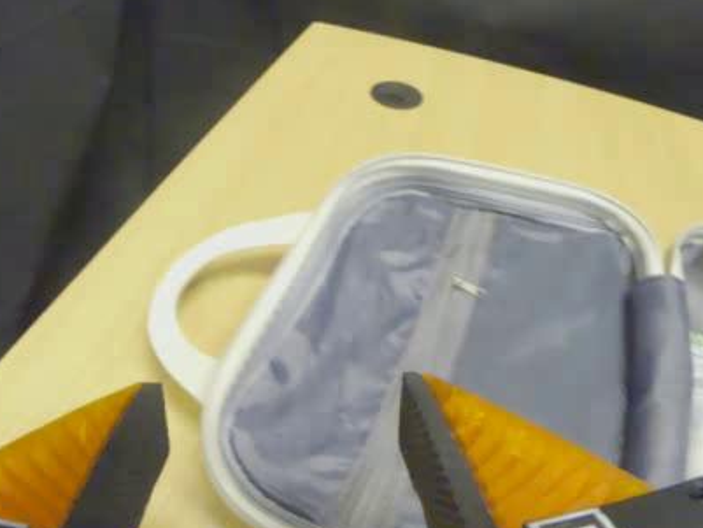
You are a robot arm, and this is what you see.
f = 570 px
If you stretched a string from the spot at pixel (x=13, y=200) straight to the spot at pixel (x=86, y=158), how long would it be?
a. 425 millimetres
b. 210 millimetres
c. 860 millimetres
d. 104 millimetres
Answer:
b.
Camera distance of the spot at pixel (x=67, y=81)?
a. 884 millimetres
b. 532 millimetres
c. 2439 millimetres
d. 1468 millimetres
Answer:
a.
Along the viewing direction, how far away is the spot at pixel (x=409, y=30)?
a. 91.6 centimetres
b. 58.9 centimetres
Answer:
a.
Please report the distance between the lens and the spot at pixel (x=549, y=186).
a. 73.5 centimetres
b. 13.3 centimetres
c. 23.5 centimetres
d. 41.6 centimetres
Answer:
d.
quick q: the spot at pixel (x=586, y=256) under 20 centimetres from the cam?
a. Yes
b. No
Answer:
b.
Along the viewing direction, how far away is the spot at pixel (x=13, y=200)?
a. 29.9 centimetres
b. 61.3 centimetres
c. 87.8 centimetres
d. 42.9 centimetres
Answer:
c.
